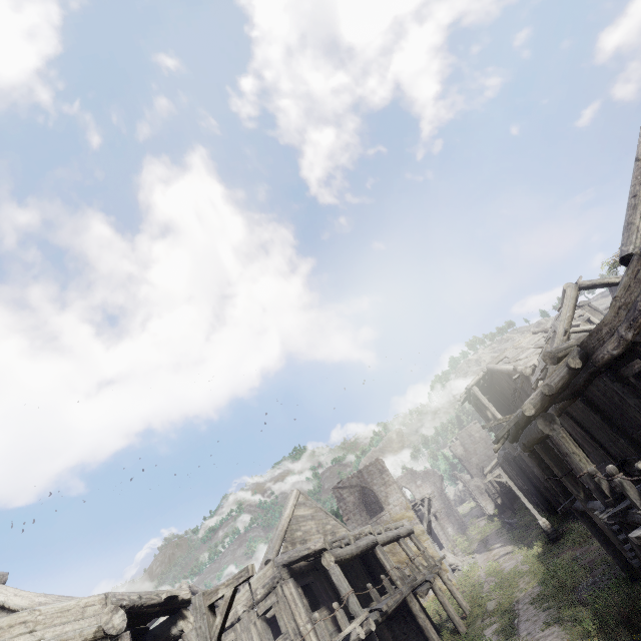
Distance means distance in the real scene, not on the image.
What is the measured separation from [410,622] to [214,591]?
16029 millimetres

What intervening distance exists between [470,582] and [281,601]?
1914 centimetres

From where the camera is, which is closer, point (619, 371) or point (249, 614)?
point (619, 371)

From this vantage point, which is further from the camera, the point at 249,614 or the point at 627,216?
the point at 249,614

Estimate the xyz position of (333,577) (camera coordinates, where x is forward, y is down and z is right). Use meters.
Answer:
(11.62, 9.31, 0.45)

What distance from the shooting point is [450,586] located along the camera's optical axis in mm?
18547

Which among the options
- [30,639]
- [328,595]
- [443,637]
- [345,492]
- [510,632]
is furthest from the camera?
[345,492]

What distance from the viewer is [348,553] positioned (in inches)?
512

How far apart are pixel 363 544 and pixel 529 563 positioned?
12.2m

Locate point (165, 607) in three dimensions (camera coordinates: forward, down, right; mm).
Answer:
(8297, 7428, -4006)

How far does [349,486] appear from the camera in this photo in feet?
105

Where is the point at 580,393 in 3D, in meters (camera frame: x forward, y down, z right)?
(10.08, 2.28, 8.17)

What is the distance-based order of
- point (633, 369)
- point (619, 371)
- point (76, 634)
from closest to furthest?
point (76, 634) → point (633, 369) → point (619, 371)

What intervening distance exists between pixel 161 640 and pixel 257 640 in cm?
542

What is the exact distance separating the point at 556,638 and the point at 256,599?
1000cm

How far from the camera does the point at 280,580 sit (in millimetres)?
12438

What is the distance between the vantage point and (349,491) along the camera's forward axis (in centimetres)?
3183

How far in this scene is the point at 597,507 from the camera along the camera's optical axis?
27.5ft

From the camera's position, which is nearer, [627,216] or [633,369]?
[627,216]

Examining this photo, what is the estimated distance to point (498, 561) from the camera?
23.9m

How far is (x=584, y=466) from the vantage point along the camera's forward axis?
791 cm

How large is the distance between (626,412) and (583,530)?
15152 mm

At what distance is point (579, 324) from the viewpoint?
67.2ft
